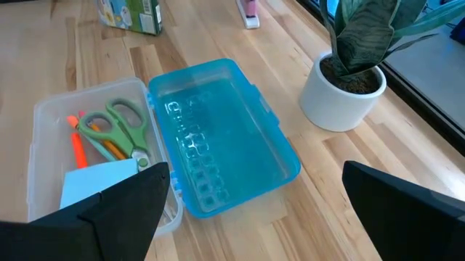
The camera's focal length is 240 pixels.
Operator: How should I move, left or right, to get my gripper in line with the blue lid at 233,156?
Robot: The answer is left.
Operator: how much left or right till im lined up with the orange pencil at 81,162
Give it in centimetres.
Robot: Probably 19.6 cm to the left.
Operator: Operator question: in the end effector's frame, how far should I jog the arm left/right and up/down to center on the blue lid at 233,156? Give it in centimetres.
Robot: Go 1.6 cm to the left and 8.3 cm down.
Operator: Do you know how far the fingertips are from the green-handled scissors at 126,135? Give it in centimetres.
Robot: Distance is 24.4 cm.
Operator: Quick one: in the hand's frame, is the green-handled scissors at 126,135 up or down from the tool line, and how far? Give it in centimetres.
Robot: Move 5.4 cm down.
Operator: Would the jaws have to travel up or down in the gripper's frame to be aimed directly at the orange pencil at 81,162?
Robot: It's down.
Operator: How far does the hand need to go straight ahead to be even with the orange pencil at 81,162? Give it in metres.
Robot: 0.150 m along the approach axis.
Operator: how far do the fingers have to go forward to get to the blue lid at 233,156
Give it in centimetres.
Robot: That'd be 17.8 cm.
